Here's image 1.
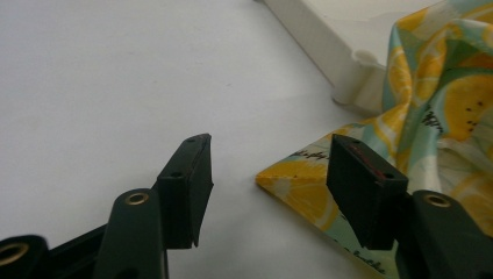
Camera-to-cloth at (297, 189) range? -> 11.8 centimetres
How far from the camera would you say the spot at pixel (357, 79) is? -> 16.5 centimetres
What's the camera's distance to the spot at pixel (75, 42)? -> 19.4 centimetres
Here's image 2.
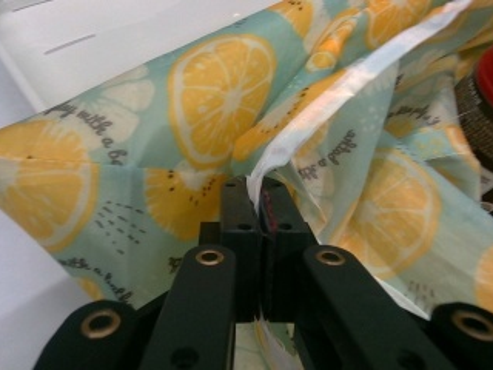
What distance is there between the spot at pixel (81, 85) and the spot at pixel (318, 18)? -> 14.0 centimetres
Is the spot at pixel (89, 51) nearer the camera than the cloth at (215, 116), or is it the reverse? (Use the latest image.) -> The cloth at (215, 116)
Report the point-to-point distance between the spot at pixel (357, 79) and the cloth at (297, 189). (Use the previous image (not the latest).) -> 9.3 centimetres
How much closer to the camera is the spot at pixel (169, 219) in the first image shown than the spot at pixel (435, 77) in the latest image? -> 9.2 centimetres
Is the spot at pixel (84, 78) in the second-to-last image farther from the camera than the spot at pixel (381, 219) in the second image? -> Yes
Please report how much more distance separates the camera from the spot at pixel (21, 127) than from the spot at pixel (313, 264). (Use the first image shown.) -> 2.5 centimetres
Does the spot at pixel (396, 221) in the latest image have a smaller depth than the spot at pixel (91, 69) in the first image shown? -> Yes
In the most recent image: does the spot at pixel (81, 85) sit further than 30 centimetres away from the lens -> No
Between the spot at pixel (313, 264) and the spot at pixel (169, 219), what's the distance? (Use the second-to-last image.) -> 7.9 centimetres
